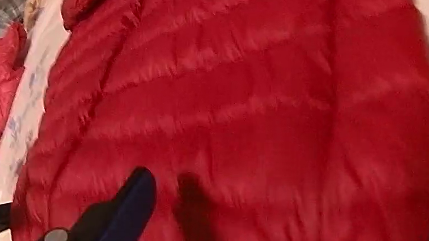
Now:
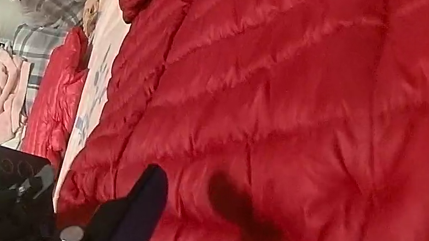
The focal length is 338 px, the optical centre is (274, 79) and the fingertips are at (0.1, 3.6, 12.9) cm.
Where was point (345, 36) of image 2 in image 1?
[290, 115]
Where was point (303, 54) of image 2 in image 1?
[245, 123]
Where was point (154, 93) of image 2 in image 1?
[89, 121]
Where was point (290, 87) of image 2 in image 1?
[234, 158]
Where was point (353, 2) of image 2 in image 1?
[299, 75]
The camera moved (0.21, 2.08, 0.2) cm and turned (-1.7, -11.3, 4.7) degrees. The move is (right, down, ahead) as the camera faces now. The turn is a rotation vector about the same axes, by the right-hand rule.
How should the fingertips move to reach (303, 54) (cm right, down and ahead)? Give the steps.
Match in image 1: (245, 123)
Lens distortion: small
With the camera's turn undone = (245, 123) rotated by (1.7, 11.3, -4.7) degrees = (315, 112)
Disparity in y = 112 - 54 = 58 px
Pixels from centre = 112 - 79 = 33 px
Depth = (focal length · move down - pixels from centre · move ahead) / disparity = (338 · 2.08 - 33 · 0.2) / 58 = (703.04 - 6.6) / 58 = 696.44 / 58 = 12.0 cm
Right of the camera = (x - centre x) · depth / focal length = (303 - 274) · 12.0 / 338 = 1.0 cm
Down from the camera = (y - centre y) · depth / focal length = (54 - 79) · 12.0 / 338 = -0.9 cm
From the fingertips = (right, down, depth) - fingertips = (1.0, -0.9, 12.0) - (0.1, 3.6, 12.9) = (0.9, -4.5, -0.9) cm
Between the fingers? no
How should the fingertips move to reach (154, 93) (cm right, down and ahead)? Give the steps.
Match in image 1: (89, 121)
Lens distortion: too large to triangulate
Estimated depth ≈ 22.8 cm
Right of the camera ≈ -8.5 cm
Down from the camera ≈ 1.0 cm
From the fingertips = (right, down, depth) - fingertips = (-8.5, 1.0, 22.8) - (0.1, 3.6, 12.9) = (-8.6, -2.6, 9.9) cm
Between the fingers? no
